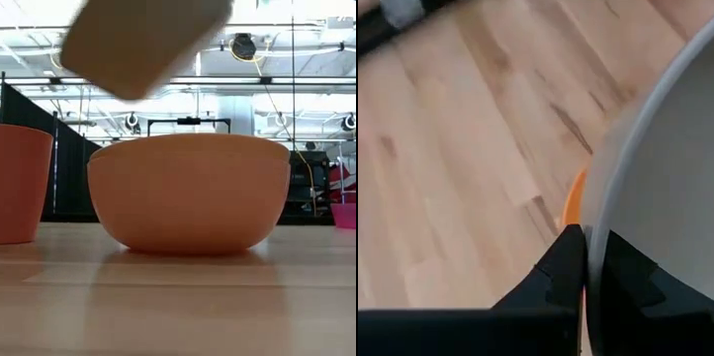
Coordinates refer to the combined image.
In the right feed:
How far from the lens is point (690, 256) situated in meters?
0.130

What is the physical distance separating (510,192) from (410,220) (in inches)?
4.90

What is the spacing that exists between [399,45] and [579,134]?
311 mm

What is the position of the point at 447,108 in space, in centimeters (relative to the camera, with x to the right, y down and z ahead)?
(-11.1, -8.8, 43.3)

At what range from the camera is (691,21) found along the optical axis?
37.4cm

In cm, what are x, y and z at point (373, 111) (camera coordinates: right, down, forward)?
(-21.8, -9.0, 46.7)

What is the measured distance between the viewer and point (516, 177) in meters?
0.373

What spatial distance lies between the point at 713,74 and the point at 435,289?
33.4cm

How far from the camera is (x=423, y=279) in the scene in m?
0.365

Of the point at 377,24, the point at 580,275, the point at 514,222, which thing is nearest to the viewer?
the point at 580,275

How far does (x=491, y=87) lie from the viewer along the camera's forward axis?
42.4 cm

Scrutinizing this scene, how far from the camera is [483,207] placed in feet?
1.222

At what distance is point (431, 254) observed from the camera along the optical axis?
372mm

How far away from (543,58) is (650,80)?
0.437ft

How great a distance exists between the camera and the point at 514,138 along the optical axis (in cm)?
39.0

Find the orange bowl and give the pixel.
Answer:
[574,204]

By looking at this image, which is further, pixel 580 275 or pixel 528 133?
pixel 528 133

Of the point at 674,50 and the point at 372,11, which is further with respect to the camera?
the point at 372,11
